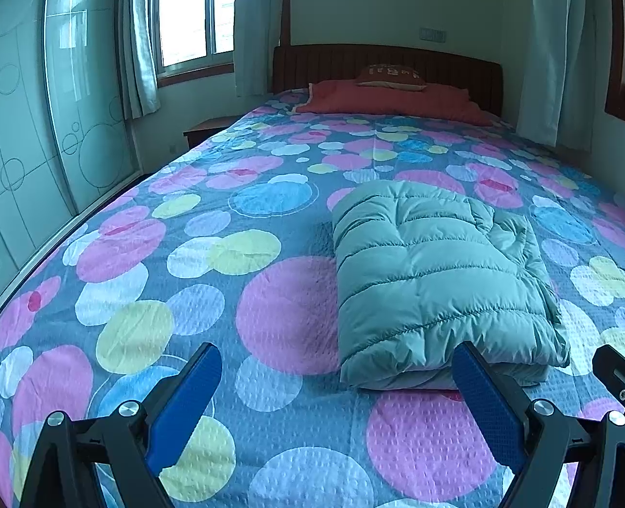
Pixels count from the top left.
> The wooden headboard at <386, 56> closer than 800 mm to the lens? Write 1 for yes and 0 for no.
0
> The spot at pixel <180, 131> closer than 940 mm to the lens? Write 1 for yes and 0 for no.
0
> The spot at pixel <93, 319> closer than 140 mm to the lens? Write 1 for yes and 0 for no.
0
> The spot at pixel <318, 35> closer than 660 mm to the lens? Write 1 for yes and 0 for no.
0
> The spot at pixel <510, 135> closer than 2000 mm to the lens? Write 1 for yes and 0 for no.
1
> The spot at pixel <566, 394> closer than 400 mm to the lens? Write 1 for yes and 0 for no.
1
